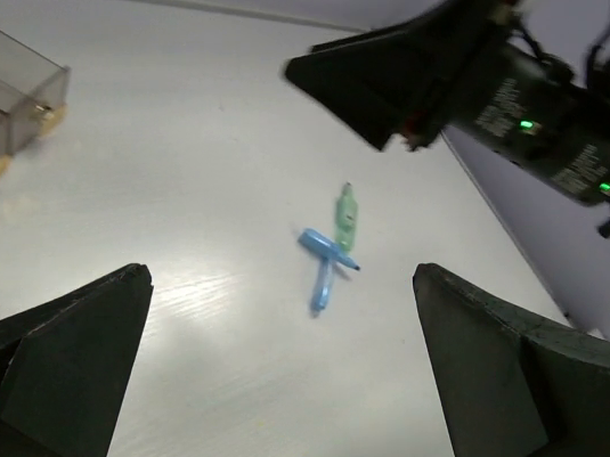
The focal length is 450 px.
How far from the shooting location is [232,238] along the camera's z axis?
18.80 inches

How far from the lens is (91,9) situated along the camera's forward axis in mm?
539

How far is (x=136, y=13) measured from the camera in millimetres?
577

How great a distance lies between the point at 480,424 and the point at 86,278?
1.173ft

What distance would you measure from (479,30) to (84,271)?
0.346 meters

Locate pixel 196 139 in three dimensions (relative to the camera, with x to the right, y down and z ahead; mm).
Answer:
(-127, -105, 522)

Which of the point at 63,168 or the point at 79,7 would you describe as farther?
the point at 79,7

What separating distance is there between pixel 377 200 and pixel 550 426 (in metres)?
0.581

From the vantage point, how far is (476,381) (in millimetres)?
102

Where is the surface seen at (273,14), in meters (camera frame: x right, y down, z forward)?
(-0.056, -0.373, 0.768)

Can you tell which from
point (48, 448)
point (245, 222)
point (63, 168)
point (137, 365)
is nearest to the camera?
point (48, 448)

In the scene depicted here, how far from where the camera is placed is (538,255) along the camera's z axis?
0.826 m

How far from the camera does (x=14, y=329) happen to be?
0.289ft

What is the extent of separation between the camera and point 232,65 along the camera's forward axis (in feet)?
2.051

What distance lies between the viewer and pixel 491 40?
22.0 centimetres

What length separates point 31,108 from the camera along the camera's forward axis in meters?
0.376

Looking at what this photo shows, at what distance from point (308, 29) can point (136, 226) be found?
0.536 m

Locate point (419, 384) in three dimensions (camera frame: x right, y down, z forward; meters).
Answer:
(0.131, 0.179, 0.513)

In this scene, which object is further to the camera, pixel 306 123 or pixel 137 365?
pixel 306 123

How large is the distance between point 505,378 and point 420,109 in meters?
0.194

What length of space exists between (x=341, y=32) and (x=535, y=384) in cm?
88.2

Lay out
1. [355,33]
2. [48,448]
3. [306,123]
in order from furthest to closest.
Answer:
1. [355,33]
2. [306,123]
3. [48,448]

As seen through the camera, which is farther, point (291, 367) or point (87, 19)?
point (87, 19)
